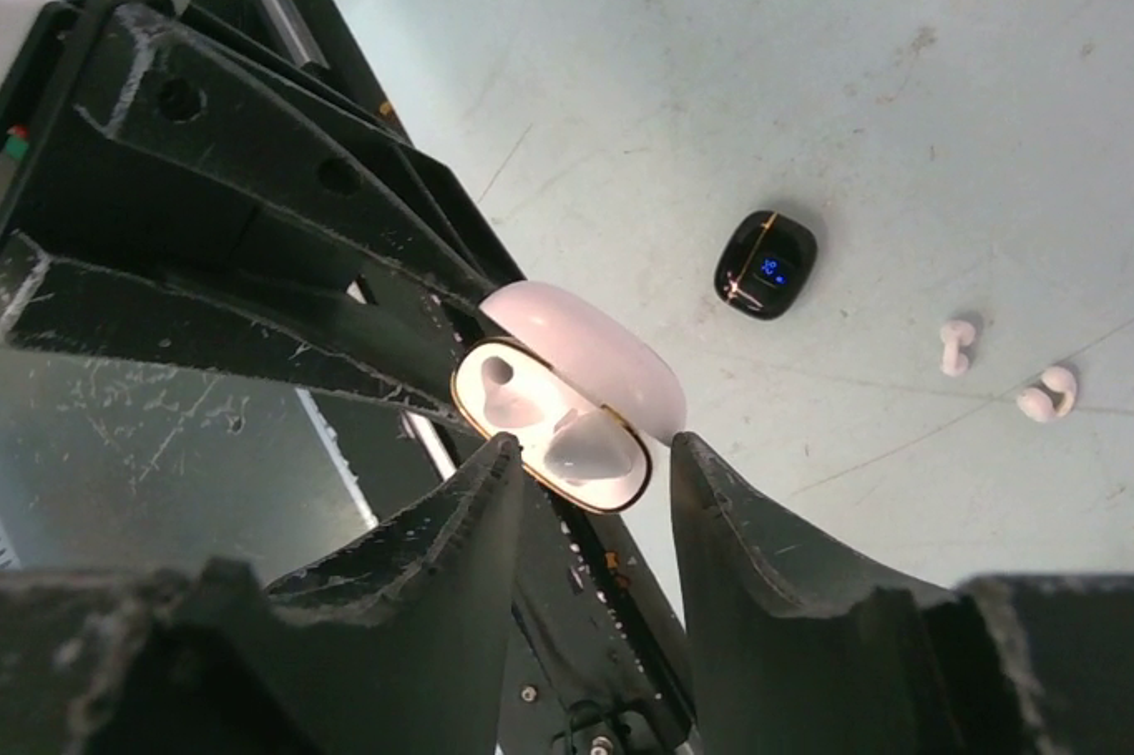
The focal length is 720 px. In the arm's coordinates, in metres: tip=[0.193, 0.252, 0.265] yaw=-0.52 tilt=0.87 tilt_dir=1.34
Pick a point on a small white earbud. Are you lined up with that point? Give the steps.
Small white earbud: pixel (960, 332)
Going straight down, the gripper lands at: (610, 435)
Offset right in the picture ~ 0.103 m
Offset up in the picture ~ 0.017 m
Picture right, in the arm's axes = (cos(yaw), sin(yaw)) = (cos(-0.52), sin(-0.52)) = (0.868, -0.497)
Picture up, in the arm's axes = (-sin(yaw), cos(yaw)) = (0.497, 0.868)
Move = offset right * picture right + offset up * picture up = 0.103 * (0.868, -0.497) + 0.017 * (0.497, 0.868) = (0.098, -0.036) m
Goal = tip + move = (0.193, 0.252) + (0.098, -0.036) = (0.291, 0.216) m
Distance to move = sqrt(0.098**2 + (-0.036)**2) = 0.104 m
Lined up (within 0.02 m)? 0.104 >= 0.02, so no
